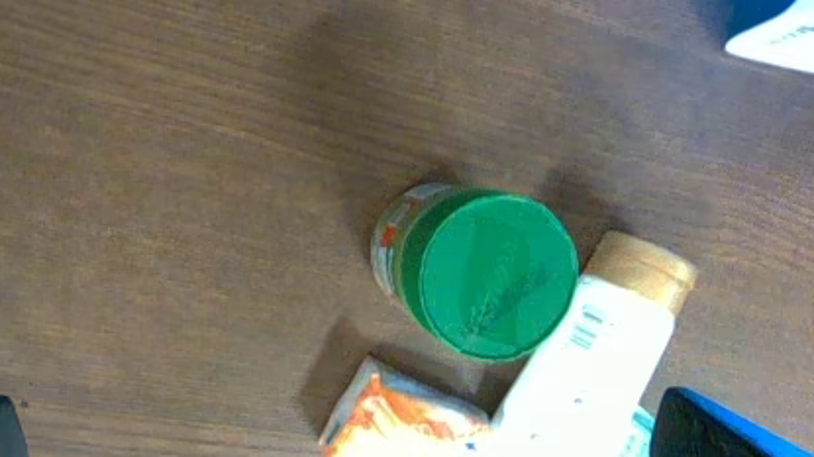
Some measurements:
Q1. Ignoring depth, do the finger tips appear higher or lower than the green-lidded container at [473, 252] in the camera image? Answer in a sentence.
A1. In the camera image, the finger tips appear lower than the green-lidded container at [473, 252].

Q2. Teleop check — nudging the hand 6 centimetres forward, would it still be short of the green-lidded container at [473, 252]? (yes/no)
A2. Yes

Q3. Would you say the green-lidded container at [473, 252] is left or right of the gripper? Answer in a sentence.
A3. The lateral correction needed for the green-lidded container at [473, 252] is to the right.

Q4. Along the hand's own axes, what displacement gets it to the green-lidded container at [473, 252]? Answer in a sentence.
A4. Using the gripper's own axes, the move from the fingertips to the green-lidded container at [473, 252] is 5.0 centimetres right, 5.1 centimetres down and 13.9 centimetres forward.

